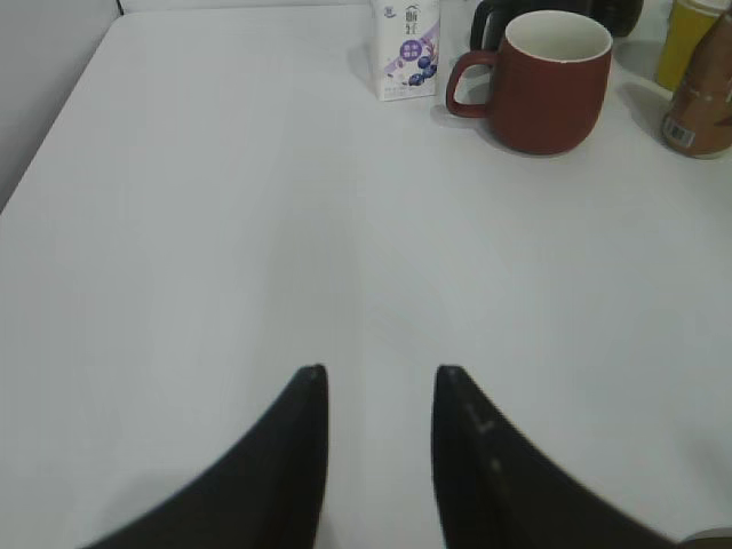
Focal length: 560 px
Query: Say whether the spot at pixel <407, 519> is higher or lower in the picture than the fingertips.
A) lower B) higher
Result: A
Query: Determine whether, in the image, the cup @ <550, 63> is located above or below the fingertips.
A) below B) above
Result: B
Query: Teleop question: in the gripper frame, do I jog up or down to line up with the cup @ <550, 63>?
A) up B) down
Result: A
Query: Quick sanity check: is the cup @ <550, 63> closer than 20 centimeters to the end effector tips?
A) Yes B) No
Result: B
